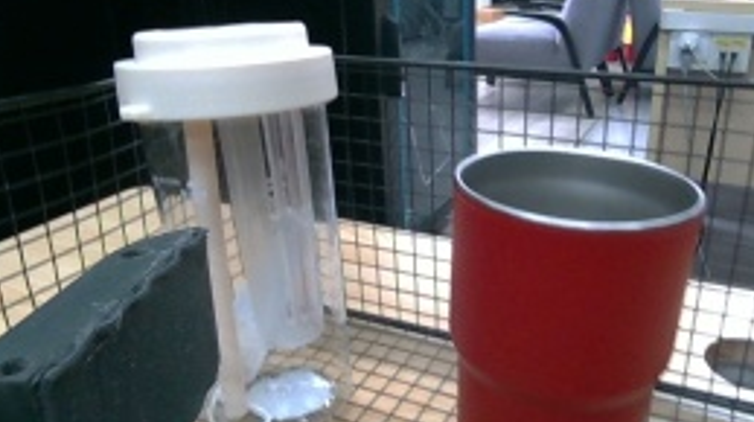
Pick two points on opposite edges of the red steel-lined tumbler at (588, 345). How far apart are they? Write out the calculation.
Actual size ~ 7.2 cm
Edges: (453, 332), (668, 354)
Size in the image = sqrt((668 - 453)**2 + (354 - 332)**2) = 216 px
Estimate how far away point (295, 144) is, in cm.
24.6
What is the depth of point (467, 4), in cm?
197.6
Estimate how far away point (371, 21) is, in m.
1.414
